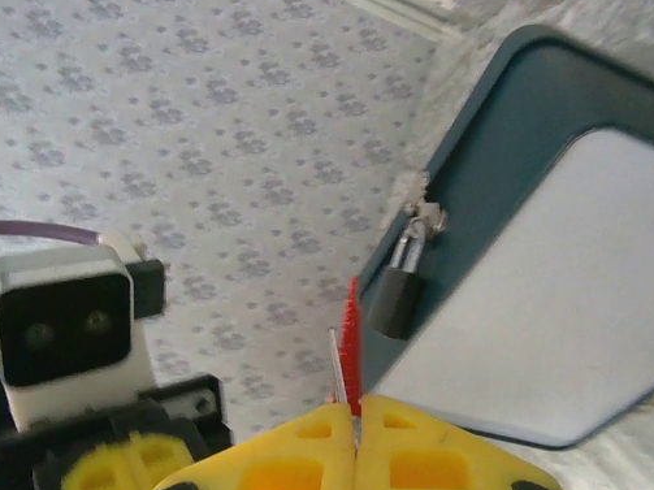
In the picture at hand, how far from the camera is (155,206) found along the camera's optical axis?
75.0 cm

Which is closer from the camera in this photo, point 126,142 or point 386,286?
point 386,286

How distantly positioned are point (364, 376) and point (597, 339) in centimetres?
10.3

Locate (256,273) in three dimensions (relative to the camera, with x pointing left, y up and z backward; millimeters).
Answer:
(106, -43, -776)

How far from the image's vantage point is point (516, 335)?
0.198 m

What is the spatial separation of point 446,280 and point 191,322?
62.5 centimetres

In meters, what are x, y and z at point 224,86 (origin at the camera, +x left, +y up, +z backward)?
(0.155, 0.241, -0.773)

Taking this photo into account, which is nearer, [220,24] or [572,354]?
[572,354]

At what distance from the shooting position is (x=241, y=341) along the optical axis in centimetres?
76.9

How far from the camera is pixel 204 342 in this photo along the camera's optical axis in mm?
759

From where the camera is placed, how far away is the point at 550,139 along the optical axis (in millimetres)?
147

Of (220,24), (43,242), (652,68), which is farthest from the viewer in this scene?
(220,24)

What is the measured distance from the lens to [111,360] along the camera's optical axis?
194mm

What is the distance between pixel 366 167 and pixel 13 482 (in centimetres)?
69.0

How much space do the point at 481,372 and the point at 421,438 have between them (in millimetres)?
152

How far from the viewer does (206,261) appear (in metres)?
0.762

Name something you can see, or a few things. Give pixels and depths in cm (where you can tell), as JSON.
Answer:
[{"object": "key", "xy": [340, 378]}, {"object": "padlock", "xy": [395, 287], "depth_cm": 21.0}]

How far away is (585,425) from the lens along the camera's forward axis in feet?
0.823
